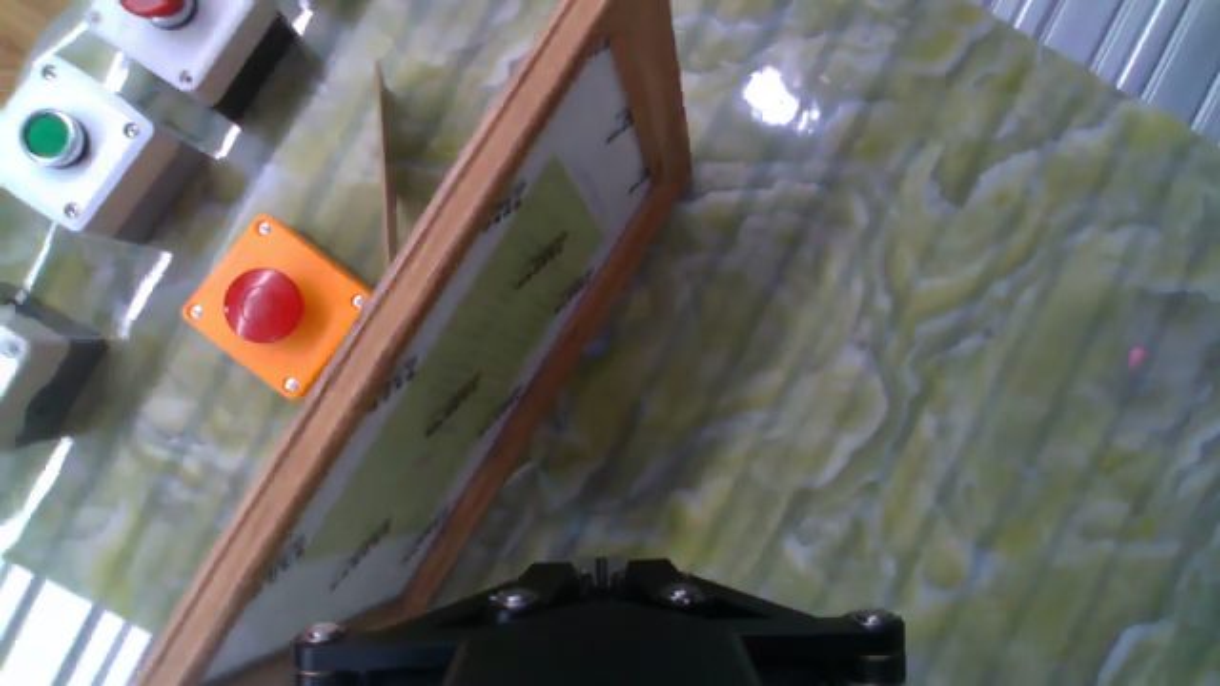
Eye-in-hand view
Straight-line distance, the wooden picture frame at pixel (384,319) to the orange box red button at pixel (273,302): 24.3 cm.
